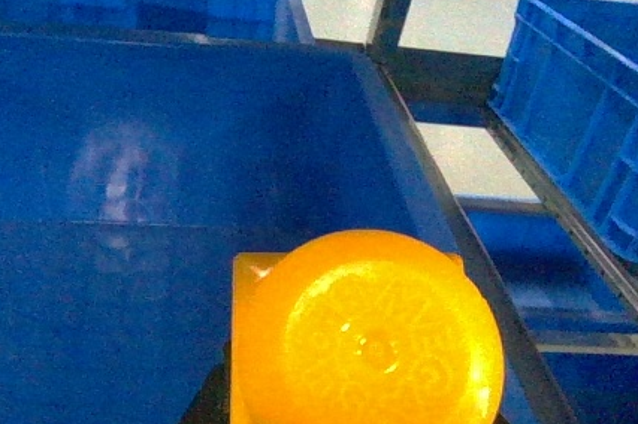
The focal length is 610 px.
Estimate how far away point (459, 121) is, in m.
0.93
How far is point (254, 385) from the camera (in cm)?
6.7
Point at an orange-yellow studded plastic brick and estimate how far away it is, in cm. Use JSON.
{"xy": [369, 359], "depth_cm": 6.4}
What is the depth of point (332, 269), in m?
0.07
